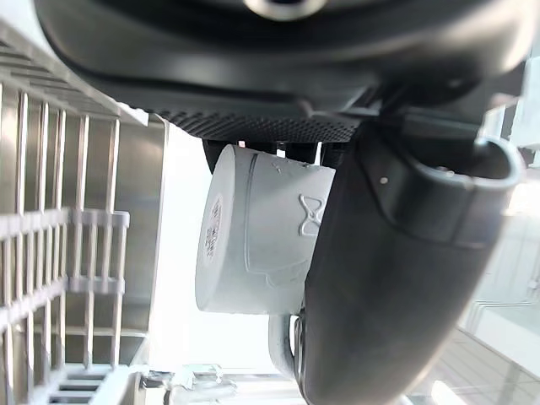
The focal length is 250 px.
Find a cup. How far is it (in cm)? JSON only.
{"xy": [252, 228], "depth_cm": 8.2}
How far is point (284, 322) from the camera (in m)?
0.09
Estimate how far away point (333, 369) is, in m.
0.07
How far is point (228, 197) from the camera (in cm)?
8.5
